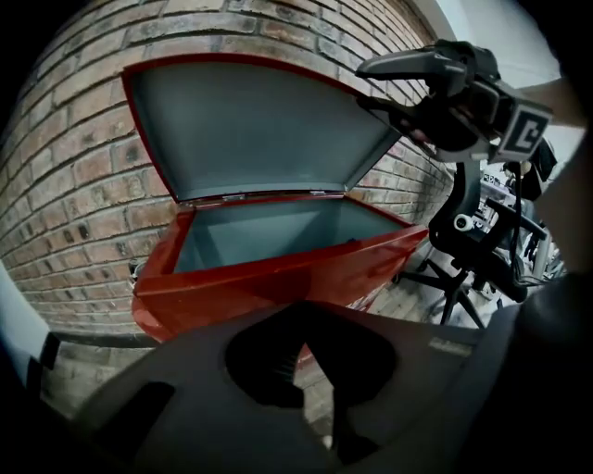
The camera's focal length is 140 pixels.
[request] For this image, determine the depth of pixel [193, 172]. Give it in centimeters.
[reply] The depth is 16.8 cm.
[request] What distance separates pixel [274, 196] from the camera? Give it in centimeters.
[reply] The depth is 24.4 cm.
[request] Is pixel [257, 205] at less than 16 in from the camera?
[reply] yes
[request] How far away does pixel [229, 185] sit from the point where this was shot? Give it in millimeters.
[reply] Pixel [229, 185] sits about 218 mm away.
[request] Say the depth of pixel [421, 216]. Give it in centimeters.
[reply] Looks like 76.4 cm.
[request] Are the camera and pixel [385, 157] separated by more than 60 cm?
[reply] no
